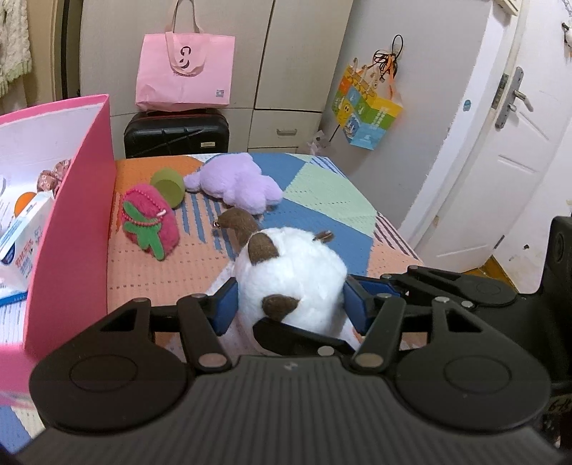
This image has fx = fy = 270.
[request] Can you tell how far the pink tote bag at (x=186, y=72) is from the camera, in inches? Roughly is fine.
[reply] 28 in.
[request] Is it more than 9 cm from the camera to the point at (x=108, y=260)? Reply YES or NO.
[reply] YES.
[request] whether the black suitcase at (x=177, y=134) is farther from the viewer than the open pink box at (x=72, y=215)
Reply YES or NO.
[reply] YES.
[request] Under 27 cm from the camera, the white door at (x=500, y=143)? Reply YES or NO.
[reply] NO.
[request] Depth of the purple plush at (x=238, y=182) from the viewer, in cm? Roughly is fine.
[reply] 28 cm.
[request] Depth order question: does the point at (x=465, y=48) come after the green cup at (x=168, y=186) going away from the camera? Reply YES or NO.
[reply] YES.
